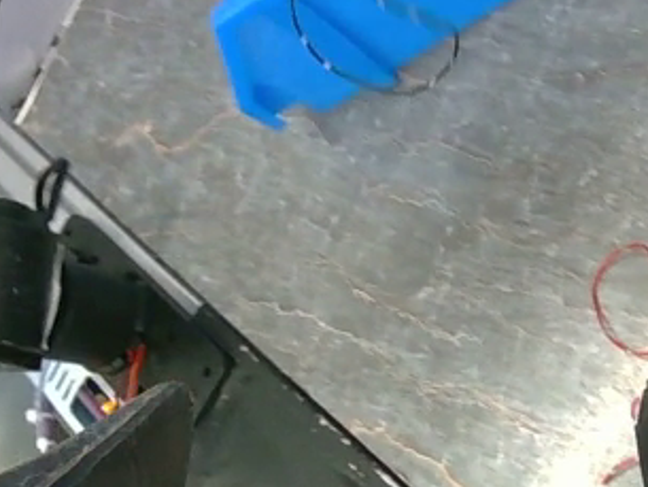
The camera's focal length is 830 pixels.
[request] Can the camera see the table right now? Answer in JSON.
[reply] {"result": true}
